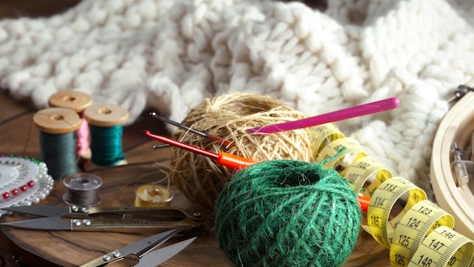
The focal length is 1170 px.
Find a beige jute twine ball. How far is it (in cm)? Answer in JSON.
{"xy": [232, 130], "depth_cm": 62.5}
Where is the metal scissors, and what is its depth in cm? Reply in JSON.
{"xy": [109, 219], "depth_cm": 63.5}
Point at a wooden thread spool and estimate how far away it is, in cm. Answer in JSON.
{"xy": [58, 140], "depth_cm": 68.5}
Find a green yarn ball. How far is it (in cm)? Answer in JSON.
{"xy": [286, 221], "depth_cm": 56.8}
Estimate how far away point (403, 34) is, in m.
0.775
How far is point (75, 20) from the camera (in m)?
0.885
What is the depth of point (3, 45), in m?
0.858
